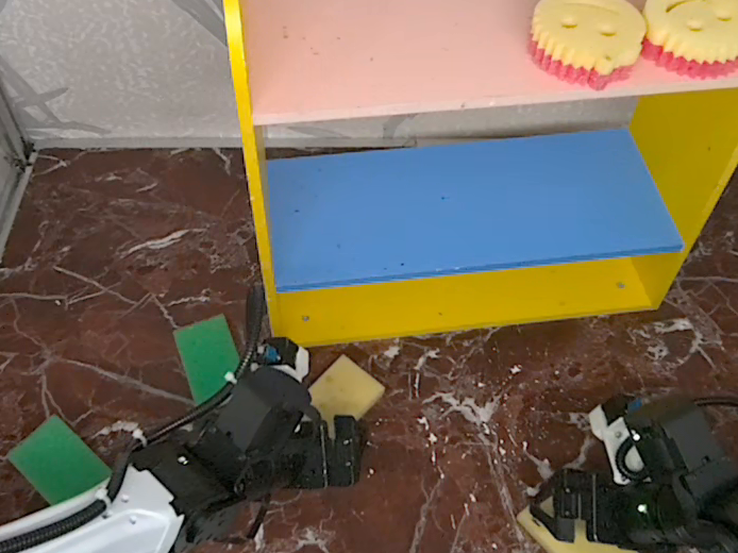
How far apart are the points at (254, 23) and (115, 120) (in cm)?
54.9
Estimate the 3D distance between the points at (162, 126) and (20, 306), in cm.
36.8
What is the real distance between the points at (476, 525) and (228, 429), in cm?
35.4
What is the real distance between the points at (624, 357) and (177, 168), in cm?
70.5
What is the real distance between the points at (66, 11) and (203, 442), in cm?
69.0
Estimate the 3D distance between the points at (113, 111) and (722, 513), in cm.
99.0
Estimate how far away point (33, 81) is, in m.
1.18
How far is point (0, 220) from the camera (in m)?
1.20
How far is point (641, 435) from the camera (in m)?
0.69
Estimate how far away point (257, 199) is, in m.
0.78
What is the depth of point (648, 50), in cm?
73.1
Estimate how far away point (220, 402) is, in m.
0.68
